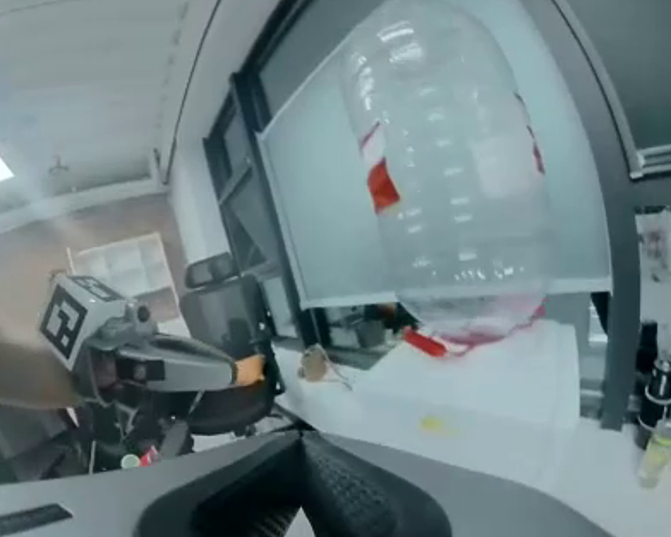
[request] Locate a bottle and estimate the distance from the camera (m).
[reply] 450,155, 0.266 m
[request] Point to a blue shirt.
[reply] I don't see any blue shirt in this image.
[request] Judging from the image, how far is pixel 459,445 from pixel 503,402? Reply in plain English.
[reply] Around 0.076 m, point to point.
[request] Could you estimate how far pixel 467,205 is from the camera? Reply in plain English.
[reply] It's 0.271 m away.
